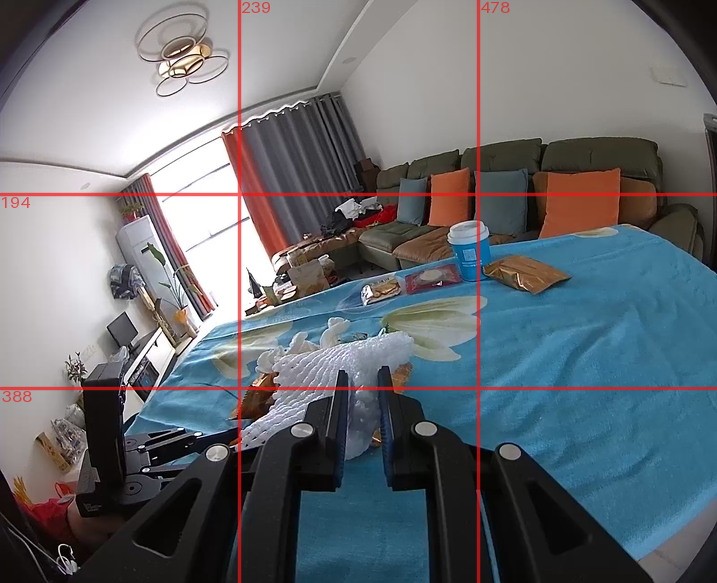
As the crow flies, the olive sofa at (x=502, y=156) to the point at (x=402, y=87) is 149.1 centimetres.
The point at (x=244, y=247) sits 365.4 centimetres from the camera.
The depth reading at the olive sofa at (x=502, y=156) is 132.5 centimetres.
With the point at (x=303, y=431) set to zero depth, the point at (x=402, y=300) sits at 31.5 centimetres.
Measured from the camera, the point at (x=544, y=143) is 112.6 centimetres away.
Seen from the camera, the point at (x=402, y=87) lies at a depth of 201.6 centimetres.
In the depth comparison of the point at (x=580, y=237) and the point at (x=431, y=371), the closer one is the point at (x=431, y=371).
